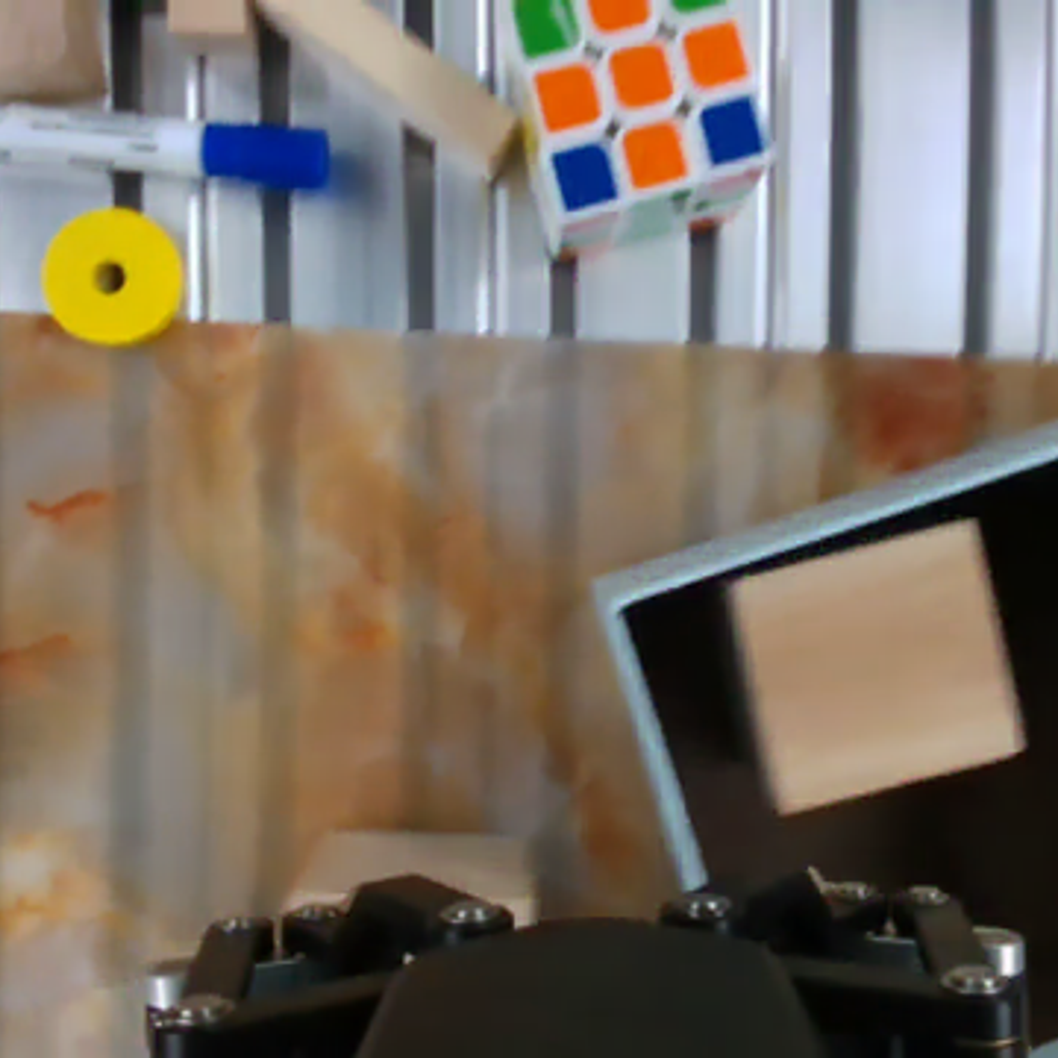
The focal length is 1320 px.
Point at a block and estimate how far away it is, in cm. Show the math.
Pixel: (874, 659)
Edges: (749, 699), (1000, 636)
Apparent span = √((1000 - 749)² + (699 - 636)²) = 259 px
True span ≈ 6.3 cm
Distance = focal length × true span / apparent span = 1320 × 6.3 / 259 = 32.1 cm
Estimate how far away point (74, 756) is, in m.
0.371
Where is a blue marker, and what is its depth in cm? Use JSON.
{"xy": [268, 157], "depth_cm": 35.2}
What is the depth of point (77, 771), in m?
0.371
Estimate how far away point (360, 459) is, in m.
0.372
